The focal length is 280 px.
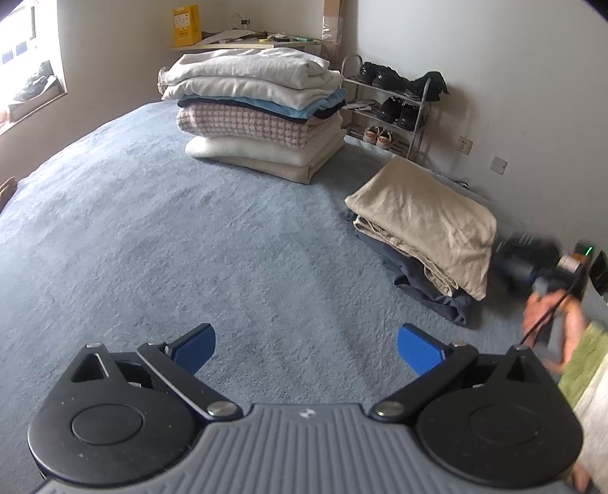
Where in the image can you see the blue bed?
(159, 236)

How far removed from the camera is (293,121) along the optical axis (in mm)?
405

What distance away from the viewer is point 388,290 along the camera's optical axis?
0.359 metres

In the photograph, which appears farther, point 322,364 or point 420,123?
point 420,123

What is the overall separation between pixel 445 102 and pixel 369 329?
1369 mm

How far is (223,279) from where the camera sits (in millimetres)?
356

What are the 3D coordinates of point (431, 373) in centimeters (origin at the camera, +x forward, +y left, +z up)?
(7.3, -3.7, -3.4)

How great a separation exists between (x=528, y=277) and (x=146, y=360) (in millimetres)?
431

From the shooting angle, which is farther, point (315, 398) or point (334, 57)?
point (334, 57)

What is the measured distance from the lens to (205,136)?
0.509m

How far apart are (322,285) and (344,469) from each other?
1.038ft

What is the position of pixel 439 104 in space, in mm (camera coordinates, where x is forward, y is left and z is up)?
(1176, -681, 796)

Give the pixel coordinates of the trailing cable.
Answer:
[547, 315]

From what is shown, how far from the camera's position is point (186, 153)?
580mm

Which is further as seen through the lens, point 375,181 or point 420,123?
point 420,123

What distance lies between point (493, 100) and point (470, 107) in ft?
0.444

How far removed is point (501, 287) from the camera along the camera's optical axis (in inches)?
14.36

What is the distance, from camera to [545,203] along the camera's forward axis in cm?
110.7

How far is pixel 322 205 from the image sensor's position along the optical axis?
0.465 m
